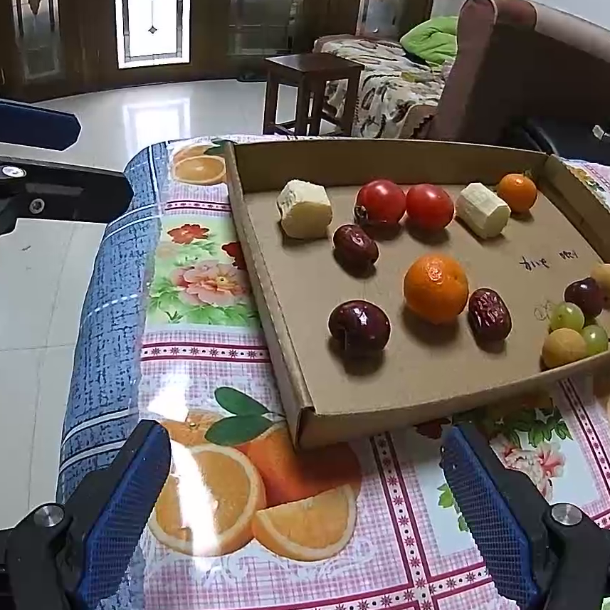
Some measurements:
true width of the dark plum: 3 centimetres
